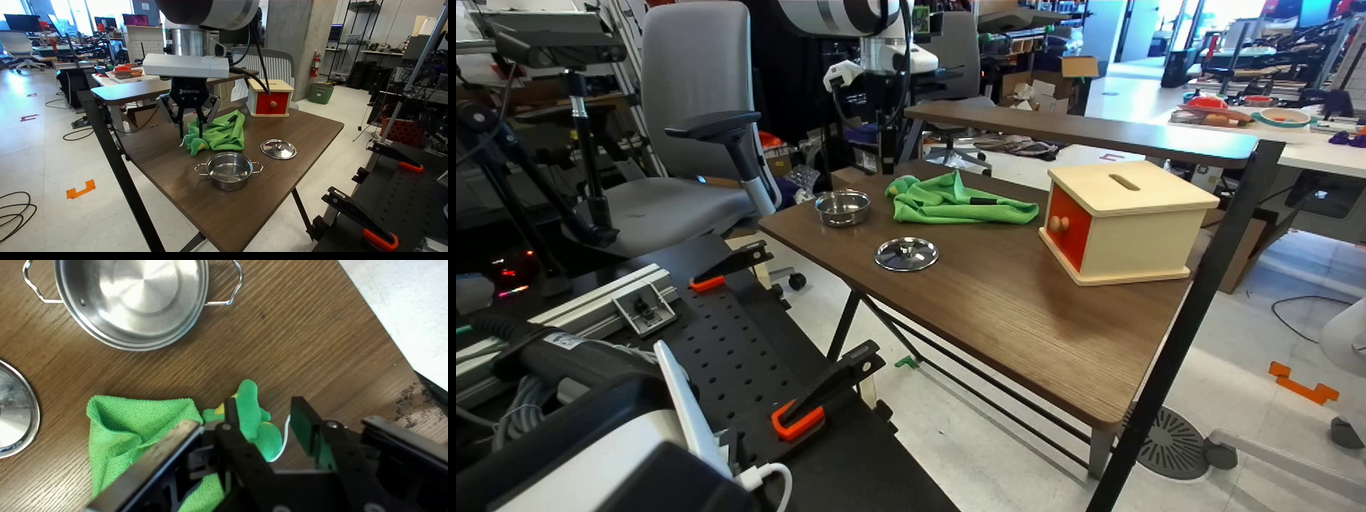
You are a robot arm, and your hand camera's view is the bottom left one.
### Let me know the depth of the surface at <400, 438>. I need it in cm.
roughly 11.5 centimeters

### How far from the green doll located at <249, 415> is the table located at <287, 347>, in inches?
roughly 2.9 inches

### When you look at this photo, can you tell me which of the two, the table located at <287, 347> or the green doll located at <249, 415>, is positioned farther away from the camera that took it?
the table

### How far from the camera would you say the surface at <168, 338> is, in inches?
roughly 7.9 inches

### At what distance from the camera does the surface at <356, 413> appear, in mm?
roughly 240 millimeters

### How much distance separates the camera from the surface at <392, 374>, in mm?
roughly 230 millimeters

